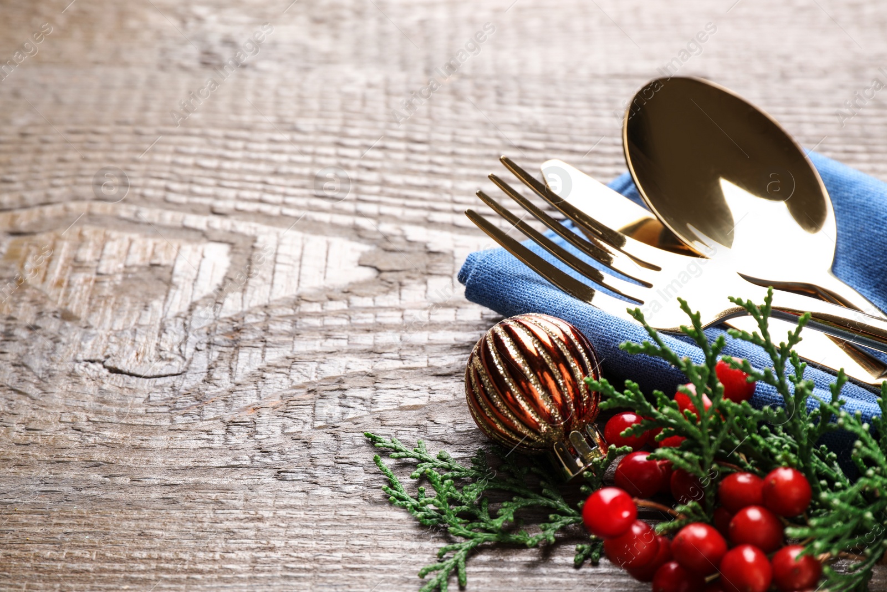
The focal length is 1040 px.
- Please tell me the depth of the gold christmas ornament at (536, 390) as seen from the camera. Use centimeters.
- 24.3 centimetres.
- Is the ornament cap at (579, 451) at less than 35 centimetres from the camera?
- Yes.
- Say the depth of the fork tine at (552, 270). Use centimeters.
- 27.2 centimetres.
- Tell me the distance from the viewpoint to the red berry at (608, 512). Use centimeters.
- 21.8 centimetres.
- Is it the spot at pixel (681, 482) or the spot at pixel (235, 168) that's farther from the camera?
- The spot at pixel (235, 168).
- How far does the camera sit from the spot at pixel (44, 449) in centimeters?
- 26.3 centimetres.
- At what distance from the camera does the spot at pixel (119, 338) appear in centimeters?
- 29.0 centimetres.
